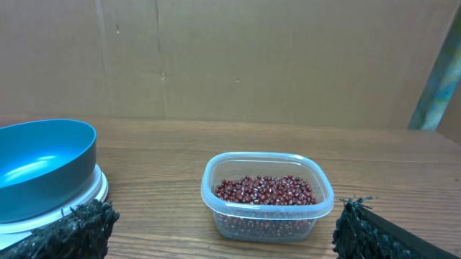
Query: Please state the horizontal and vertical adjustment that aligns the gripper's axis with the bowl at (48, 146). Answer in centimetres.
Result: left: 28.5 centimetres / down: 10.6 centimetres
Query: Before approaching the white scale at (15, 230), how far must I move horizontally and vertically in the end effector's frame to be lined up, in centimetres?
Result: left: 23.9 centimetres / down: 14.1 centimetres
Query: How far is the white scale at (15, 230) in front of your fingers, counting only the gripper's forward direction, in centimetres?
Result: 11.5 centimetres
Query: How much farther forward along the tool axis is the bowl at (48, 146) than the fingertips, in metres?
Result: 0.246 metres
